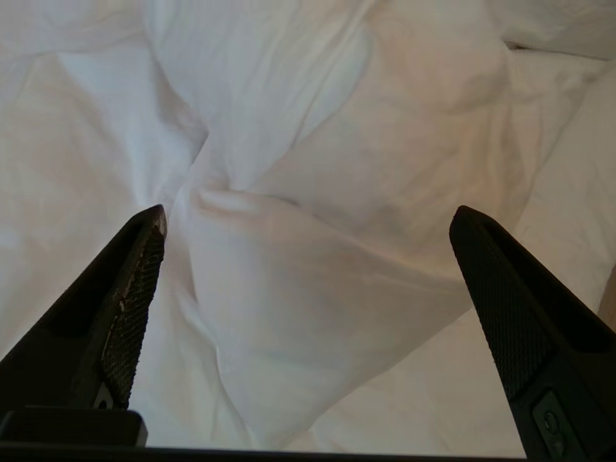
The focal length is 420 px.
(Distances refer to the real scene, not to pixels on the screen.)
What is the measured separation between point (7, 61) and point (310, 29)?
0.26 m

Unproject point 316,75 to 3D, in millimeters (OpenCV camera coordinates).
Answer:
(3, -66, 180)

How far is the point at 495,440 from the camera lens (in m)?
0.31

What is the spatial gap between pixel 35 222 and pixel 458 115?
23.5cm

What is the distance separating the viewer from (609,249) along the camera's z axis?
17.18 inches

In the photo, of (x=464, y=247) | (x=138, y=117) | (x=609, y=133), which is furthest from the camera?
(x=609, y=133)

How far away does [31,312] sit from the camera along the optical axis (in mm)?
208

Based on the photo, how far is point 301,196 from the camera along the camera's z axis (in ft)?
0.59

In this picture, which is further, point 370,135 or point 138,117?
point 138,117

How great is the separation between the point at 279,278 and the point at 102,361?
0.357 ft

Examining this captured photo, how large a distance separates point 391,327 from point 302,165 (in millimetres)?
78

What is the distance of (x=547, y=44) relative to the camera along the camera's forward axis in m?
0.41

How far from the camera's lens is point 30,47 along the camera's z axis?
1.001ft

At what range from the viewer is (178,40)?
8.41 inches

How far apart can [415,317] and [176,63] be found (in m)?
0.18

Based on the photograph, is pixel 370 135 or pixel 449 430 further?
pixel 449 430

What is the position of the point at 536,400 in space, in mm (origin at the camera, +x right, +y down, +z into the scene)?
(46, 34, 87)

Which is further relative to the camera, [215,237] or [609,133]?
[609,133]

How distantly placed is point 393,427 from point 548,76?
36.3 centimetres

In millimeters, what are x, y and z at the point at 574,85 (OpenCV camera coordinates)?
(268, -147, 447)

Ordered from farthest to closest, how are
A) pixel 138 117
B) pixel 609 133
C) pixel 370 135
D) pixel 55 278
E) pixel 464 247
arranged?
pixel 609 133 > pixel 138 117 > pixel 55 278 > pixel 370 135 > pixel 464 247

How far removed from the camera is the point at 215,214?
0.650ft

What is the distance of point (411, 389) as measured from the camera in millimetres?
303
